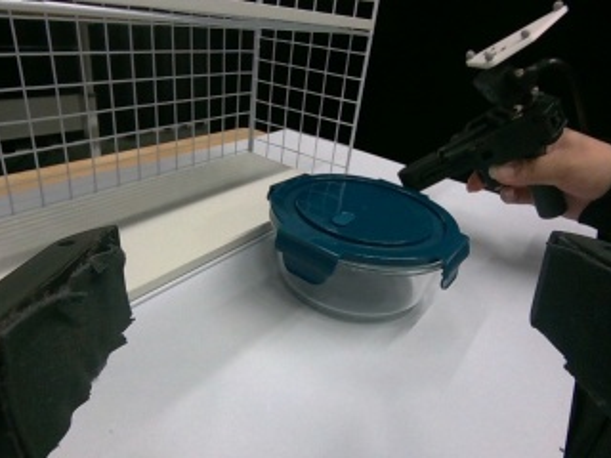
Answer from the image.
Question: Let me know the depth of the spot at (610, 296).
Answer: Depth: 7.3 cm.

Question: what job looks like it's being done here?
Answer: it looks like someone is using hand-held grippers to handle a lidded food container.

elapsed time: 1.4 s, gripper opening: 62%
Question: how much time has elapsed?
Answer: 1.4 s

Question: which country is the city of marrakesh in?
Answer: marrakesh is in morocco.

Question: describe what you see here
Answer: a round glass food container with a blue snap-on lid sits on a white table beside a wire rack, with gripper jaws at the edges and a hand holding a black device on the right.

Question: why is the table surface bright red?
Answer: it isn't red, it's white.

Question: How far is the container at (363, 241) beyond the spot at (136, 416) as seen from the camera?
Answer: It's 7.2 cm deeper.

